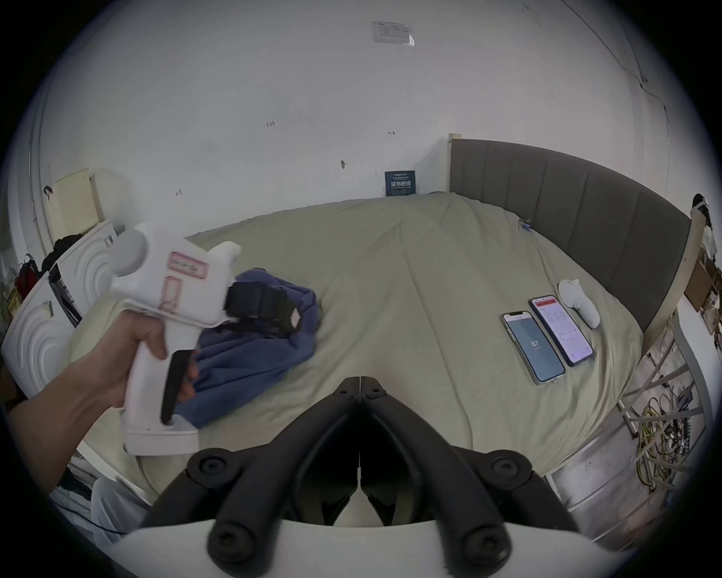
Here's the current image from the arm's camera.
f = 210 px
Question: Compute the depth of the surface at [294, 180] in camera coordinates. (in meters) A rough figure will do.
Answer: 1.00 m

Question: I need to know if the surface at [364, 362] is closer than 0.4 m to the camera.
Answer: yes

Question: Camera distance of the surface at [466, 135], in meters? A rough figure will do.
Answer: 0.94 m

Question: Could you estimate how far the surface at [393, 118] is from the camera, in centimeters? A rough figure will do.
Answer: 88 cm

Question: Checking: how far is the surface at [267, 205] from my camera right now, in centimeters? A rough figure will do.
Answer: 104 cm

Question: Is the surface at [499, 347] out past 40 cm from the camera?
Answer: no

